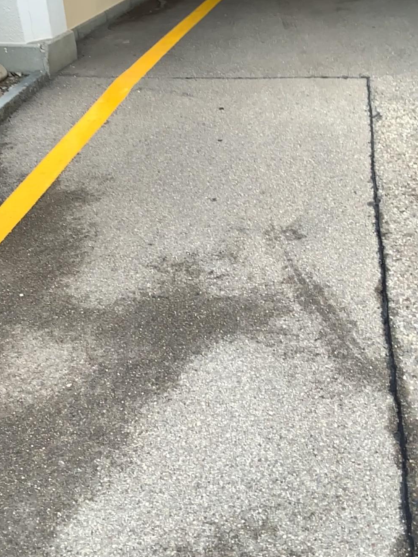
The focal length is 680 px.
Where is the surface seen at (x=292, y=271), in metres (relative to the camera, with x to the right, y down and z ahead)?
(0.32, -0.03, 2.57)

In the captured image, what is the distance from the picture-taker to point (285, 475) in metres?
1.82

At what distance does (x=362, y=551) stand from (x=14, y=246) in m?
1.93

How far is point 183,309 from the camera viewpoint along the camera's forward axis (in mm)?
2438

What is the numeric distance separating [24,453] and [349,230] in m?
1.53

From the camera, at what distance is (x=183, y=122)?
12.6 feet

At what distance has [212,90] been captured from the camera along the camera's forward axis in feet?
13.8

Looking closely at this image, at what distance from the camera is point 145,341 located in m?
2.31

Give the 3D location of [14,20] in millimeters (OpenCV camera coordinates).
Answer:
(-1295, -1723, 4465)

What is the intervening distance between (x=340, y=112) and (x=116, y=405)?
94.4 inches

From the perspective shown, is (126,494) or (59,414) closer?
(126,494)

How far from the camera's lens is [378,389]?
6.71 ft

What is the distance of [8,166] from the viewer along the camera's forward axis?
11.6ft

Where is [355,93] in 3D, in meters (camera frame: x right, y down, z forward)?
(0.89, -1.13, 4.01)

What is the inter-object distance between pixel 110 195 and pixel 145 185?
17cm

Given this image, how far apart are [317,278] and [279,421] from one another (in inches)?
28.2

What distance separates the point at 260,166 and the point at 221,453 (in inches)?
69.5

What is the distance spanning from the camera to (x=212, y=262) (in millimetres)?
2678

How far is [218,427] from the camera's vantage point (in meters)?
1.97
